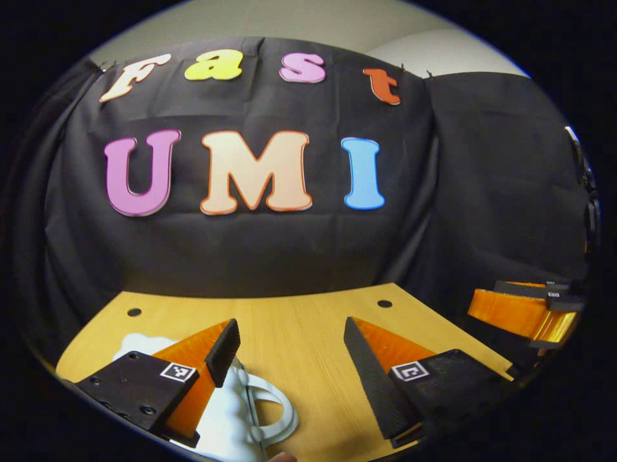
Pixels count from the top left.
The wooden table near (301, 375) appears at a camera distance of 30.7 cm.
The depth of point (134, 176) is 45.3 cm.
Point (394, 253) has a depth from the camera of 79.9 cm.
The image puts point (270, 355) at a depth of 36.4 cm.
